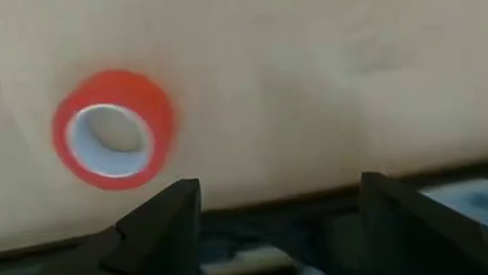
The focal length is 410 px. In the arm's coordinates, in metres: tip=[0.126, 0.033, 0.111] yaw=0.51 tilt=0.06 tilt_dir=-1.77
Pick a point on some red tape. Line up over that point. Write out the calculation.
Red tape: pixel (114, 128)
Going straight down, the gripper lands at: (269, 69)
Gap right in the picture ≈ -0.085 m
Gap up in the picture ≈ -0.033 m
Picture right, in the arm's axes = (cos(yaw), sin(yaw)) = (cos(0.51), sin(0.51)) = (0.873, 0.488)
Picture up, in the arm's axes = (-sin(yaw), cos(yaw)) = (-0.488, 0.873)
Move = gap right × picture right + gap up × picture up = -0.085 × (0.873, 0.488) + (-0.033) × (-0.488, 0.873) = (-0.058, -0.070) m
Target = tip + move = (0.126, 0.033) + (-0.058, -0.070) = (0.068, -0.037) m
Distance to move = √((-0.058)² + (-0.070)²) = 0.091 m
Already lined up (within 0.02 m)? 0.091 ≥ 0.02, so no
